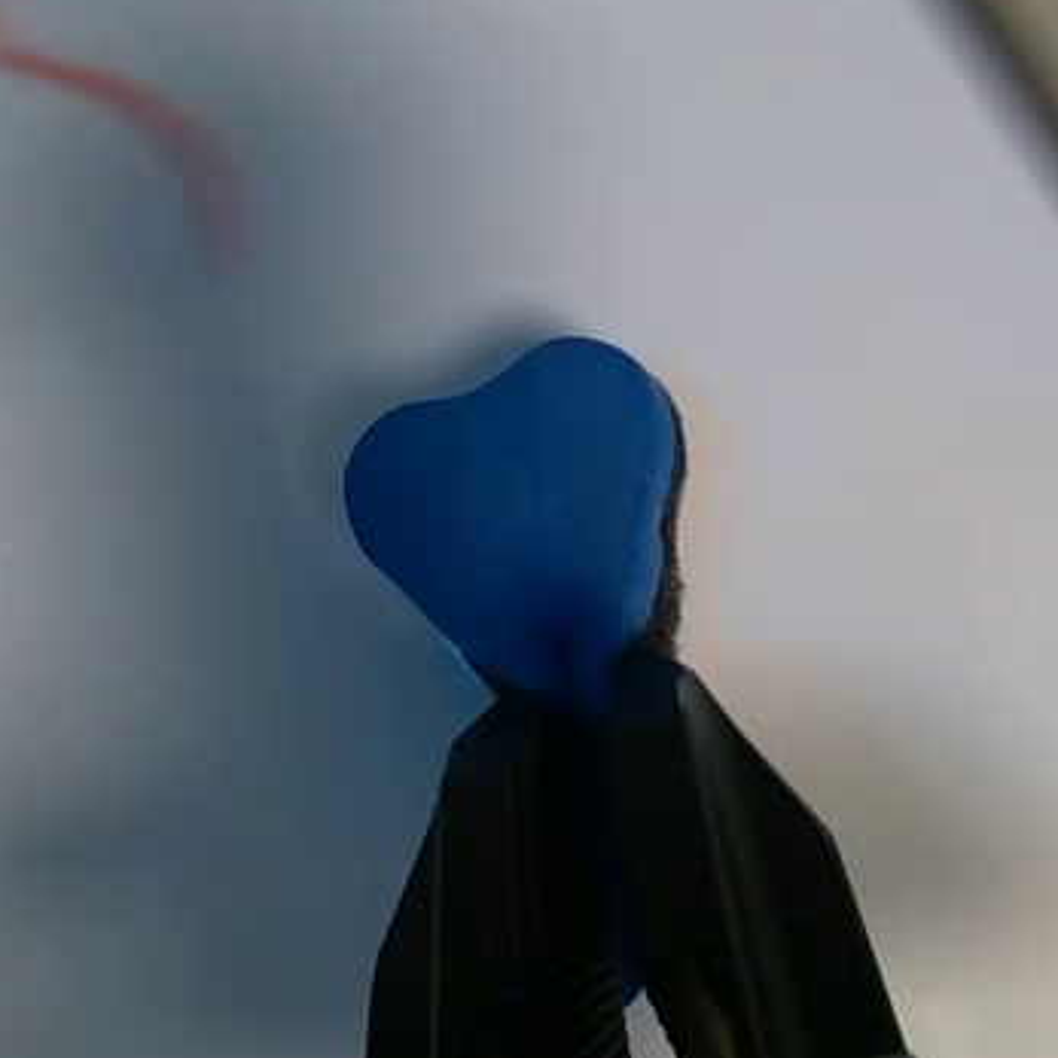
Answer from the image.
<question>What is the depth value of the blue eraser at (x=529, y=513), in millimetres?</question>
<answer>About 136 mm</answer>
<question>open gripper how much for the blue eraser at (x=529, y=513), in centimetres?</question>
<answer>About 3.7 cm</answer>
